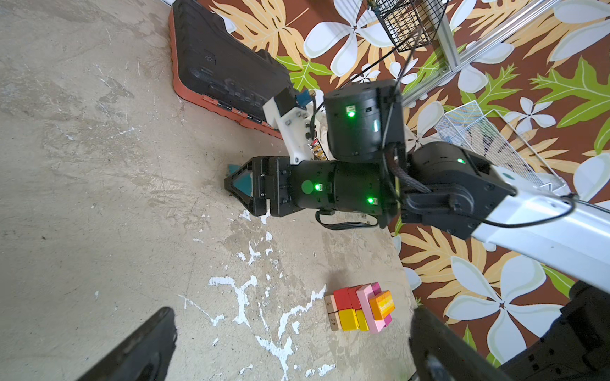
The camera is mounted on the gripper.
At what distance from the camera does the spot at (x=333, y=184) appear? 10.1 inches
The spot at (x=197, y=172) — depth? 12.9 inches
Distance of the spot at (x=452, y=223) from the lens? 8.4 inches
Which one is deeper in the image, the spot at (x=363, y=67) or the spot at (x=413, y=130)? the spot at (x=413, y=130)
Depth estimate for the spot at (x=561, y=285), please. 23.1 inches
